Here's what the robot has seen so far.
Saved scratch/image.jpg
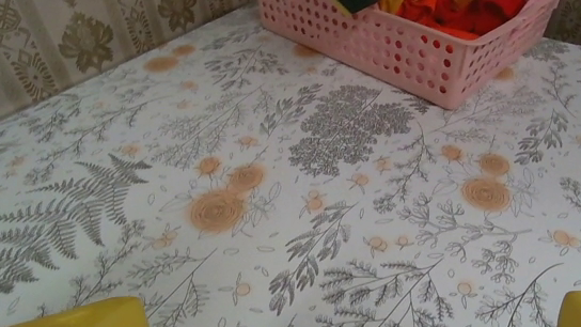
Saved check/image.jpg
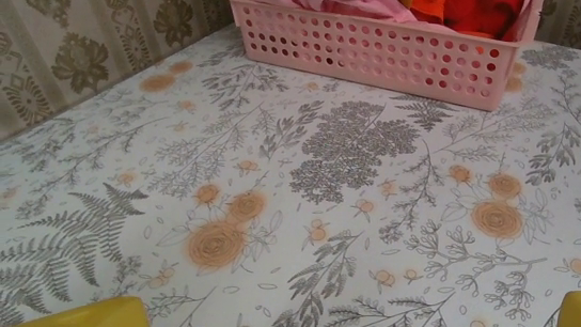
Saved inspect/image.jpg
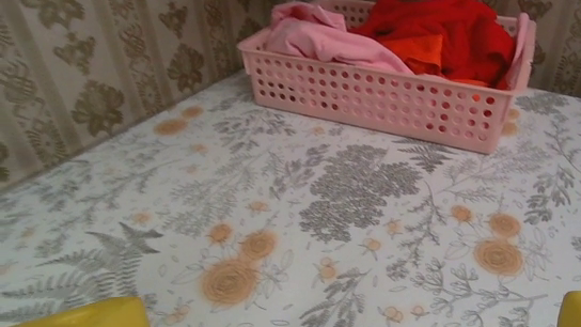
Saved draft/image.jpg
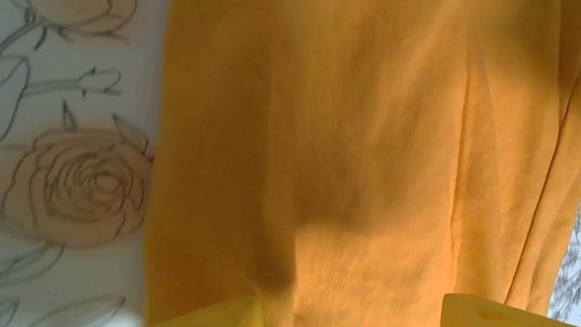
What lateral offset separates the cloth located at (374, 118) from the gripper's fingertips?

right by 7 mm

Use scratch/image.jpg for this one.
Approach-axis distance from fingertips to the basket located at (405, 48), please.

approximately 368 mm

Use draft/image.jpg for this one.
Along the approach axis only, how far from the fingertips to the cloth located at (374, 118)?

approximately 47 mm

